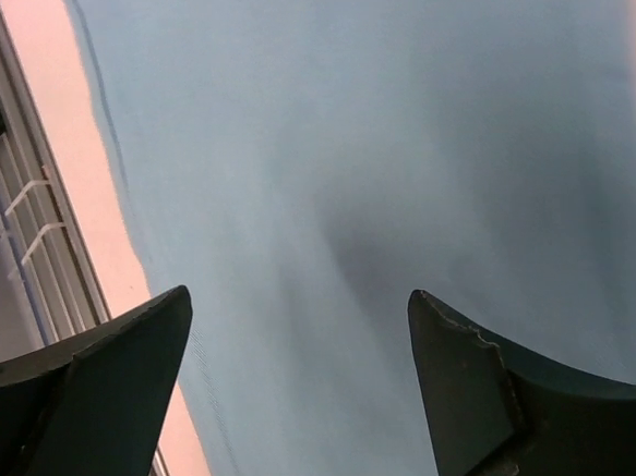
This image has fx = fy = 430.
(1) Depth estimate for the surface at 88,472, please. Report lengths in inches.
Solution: It's about 3.3 inches away.
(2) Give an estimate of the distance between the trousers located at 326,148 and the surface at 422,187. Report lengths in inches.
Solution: Best guess: 2.0 inches.
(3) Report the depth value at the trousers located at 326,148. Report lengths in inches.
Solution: Depth: 7.9 inches.
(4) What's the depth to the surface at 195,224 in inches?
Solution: It's 9.9 inches away.
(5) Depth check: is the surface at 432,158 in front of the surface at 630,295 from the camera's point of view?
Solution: No
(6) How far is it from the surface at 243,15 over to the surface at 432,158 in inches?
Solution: Straight line: 4.9 inches.
